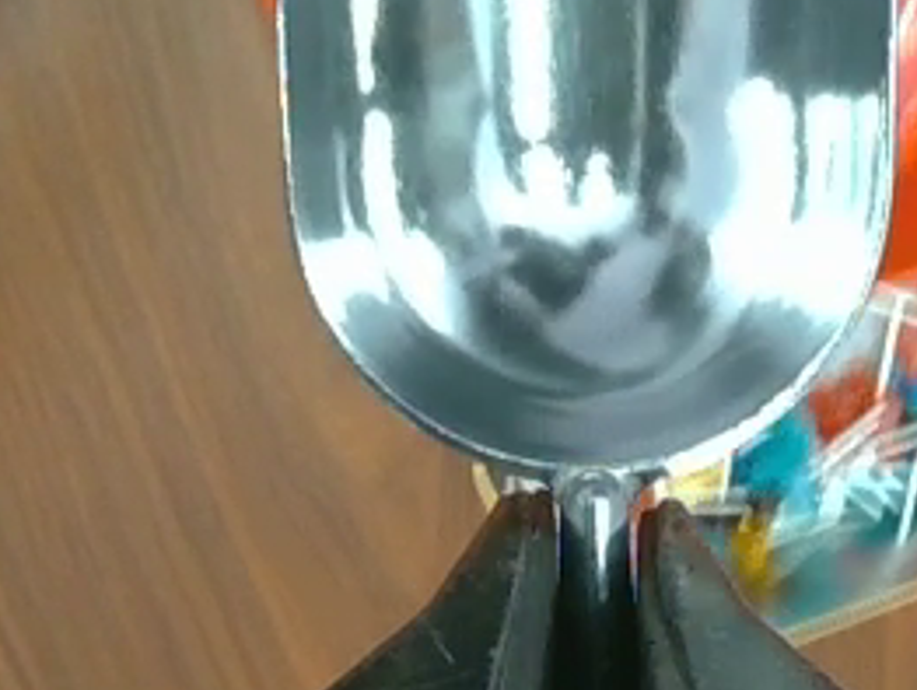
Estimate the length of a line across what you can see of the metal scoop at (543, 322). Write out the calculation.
True size ≈ 4.8 cm
Edges: (330, 322), (845, 322)
Apparent size = 845 - 330 = 515 px
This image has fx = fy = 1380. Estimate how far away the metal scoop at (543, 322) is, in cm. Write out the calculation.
Depth = focal length × true size / apparent size = 1380 × 4.8 / 515 = 12.9 cm
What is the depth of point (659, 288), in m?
0.128
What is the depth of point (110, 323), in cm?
36.7
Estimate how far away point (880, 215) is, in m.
0.128
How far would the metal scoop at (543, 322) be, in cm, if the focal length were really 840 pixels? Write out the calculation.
Depth = focal length × true size / apparent size = 840 × 4.8 / 515 = 7.8 cm
